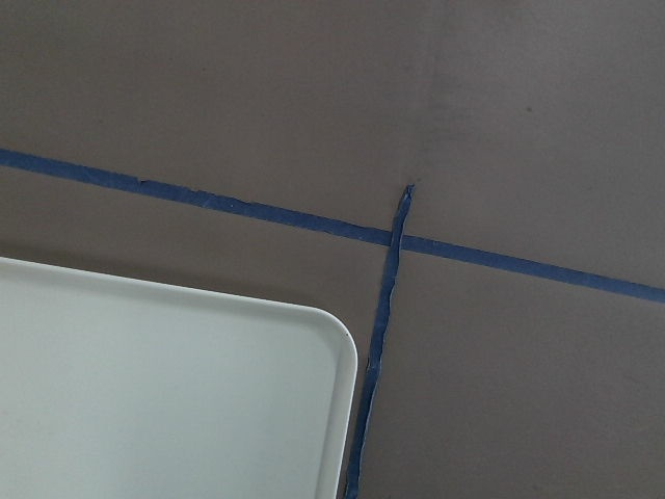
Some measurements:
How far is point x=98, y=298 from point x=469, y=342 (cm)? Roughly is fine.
around 24 cm

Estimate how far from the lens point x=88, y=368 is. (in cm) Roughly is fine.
around 29 cm

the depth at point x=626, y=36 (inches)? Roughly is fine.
around 14 in

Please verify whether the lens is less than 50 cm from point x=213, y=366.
yes

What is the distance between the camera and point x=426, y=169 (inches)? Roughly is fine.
around 13 in

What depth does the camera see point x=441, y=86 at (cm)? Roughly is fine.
around 33 cm

